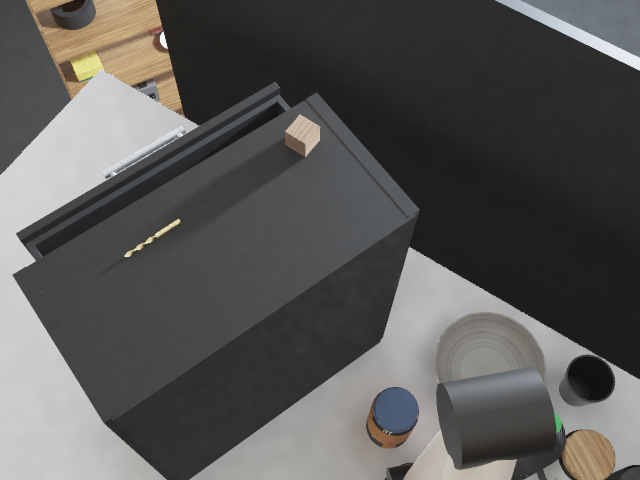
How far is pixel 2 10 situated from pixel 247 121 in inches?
80.92

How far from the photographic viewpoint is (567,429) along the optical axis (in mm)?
1317

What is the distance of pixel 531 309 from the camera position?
1.829 meters

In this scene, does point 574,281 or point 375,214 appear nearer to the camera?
point 375,214

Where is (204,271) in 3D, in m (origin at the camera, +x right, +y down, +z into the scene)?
(-0.131, 0.036, 0.894)

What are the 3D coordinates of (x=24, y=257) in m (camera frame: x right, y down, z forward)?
(-0.538, 0.032, 1.433)

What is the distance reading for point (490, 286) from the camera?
185.4 centimetres

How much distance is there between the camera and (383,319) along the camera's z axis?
1.252 meters

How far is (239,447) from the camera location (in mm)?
1296

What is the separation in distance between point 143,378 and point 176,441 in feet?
0.766

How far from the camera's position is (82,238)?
2.983ft

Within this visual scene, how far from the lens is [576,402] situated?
4.247 feet

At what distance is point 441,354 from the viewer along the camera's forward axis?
4.408 feet

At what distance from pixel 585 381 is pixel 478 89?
0.530 meters

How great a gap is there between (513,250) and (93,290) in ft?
3.355

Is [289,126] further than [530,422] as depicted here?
Yes

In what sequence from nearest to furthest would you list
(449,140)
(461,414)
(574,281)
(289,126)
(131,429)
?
(461,414), (131,429), (289,126), (449,140), (574,281)
